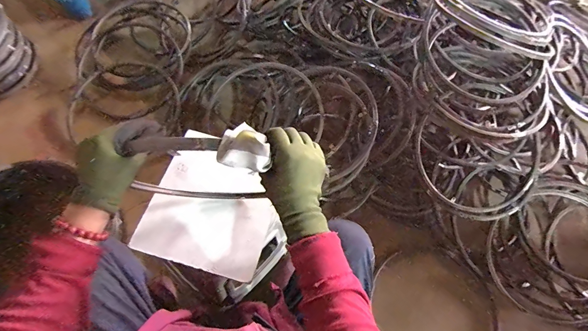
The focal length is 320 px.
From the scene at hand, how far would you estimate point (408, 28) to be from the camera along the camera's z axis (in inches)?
48.34

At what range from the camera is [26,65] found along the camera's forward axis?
1.26m

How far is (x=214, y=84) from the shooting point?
4.053 ft

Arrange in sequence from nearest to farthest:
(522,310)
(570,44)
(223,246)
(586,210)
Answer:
(223,246)
(522,310)
(586,210)
(570,44)

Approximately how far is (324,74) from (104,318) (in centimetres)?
93.0

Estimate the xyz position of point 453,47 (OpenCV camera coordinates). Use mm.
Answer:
(561, -416, 1118)

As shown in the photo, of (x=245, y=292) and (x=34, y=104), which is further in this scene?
(x=34, y=104)

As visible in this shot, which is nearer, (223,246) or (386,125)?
(223,246)

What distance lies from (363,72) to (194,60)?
71.3 centimetres

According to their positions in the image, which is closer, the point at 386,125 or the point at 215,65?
the point at 386,125

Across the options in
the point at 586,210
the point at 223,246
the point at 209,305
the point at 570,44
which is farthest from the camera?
the point at 570,44

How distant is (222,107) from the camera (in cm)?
121.3

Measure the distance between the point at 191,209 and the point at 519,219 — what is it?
41.71 inches

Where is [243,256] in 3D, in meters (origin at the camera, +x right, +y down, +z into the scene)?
(-0.114, 0.206, 0.716)

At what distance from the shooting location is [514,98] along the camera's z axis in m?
1.02

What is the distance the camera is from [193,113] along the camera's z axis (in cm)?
124.0

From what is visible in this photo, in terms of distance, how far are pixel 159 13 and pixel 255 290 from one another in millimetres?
1316

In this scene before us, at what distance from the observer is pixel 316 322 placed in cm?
34.5

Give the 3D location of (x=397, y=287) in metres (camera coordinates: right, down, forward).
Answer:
(0.332, 0.392, 1.019)

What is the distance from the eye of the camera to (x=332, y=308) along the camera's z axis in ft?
1.11

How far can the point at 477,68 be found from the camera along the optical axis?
113.9cm

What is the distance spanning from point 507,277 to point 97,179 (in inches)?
47.09

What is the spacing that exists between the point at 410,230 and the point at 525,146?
0.44 m
